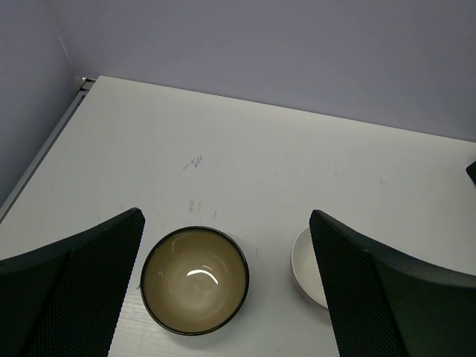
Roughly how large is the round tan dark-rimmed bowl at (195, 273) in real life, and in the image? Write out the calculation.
Real size ≈ 12.1 cm
Edge pixels: (194, 227), (194, 335)
Size in pixels = 335 - 227 = 108 px
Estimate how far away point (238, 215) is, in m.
0.454
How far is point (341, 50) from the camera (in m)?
0.480
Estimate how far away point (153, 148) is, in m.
0.512
